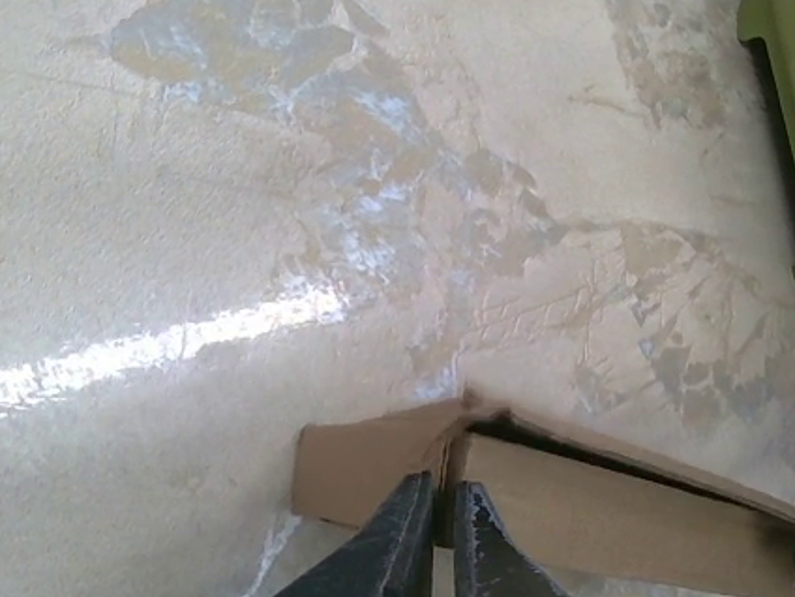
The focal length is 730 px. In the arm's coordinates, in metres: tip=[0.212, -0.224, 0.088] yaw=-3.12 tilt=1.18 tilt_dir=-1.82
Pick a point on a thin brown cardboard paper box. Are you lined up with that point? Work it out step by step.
Thin brown cardboard paper box: pixel (587, 500)
Where the gripper would land if it went straight down: (344, 509)
Error right in the picture ≈ 0.036 m
Error up in the picture ≈ 0.000 m
Picture right, in the arm's axes = (cos(yaw), sin(yaw)) = (cos(-3.12), sin(-3.12)) = (-1.000, -0.022)
Picture up, in the arm's axes = (-sin(yaw), cos(yaw)) = (0.022, -1.000)
Move = error right × picture right + error up × picture up = 0.036 × (-1.000, -0.022) + 0.000 × (0.022, -1.000) = (-0.036, -0.001) m
New position = tip + move = (0.212, -0.224) + (-0.036, -0.001) = (0.176, -0.225) m
Distance to move = √((-0.036)² + (-0.001)²) = 0.036 m
Lined up (within 0.02 m)? 0.036 ≥ 0.02, so no
